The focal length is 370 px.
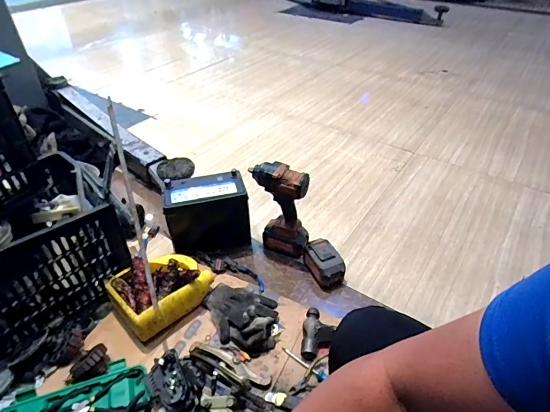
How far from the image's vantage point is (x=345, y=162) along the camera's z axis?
4.946 ft

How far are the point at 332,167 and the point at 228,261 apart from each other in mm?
633

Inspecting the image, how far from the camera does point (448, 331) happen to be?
0.334m

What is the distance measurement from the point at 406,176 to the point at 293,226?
0.641m

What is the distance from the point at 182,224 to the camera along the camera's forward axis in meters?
1.024

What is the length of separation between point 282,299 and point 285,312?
0.043m

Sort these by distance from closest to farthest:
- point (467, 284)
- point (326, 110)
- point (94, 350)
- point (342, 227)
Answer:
point (94, 350) < point (467, 284) < point (342, 227) < point (326, 110)

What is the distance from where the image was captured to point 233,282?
103.3cm

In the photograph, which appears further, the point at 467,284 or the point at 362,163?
the point at 362,163

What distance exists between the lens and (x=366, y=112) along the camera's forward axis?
1.991m

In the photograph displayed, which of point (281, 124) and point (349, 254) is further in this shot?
point (281, 124)

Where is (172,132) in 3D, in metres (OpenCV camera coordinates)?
(-0.499, -0.360, 1.804)

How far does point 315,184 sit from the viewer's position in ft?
4.516

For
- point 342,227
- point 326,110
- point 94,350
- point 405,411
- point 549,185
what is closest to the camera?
point 405,411

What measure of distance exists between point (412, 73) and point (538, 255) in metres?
1.653

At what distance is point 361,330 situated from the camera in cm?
54.4

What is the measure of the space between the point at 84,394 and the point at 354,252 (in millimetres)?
766

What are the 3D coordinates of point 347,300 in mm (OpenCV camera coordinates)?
(196, 252, 974)

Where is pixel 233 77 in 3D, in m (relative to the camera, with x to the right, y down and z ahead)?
(-0.257, -0.810, 2.315)

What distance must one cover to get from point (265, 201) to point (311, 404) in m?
0.855

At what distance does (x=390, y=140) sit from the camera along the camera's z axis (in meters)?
1.655

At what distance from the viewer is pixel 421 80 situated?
2.303 metres

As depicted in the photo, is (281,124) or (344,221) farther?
(281,124)
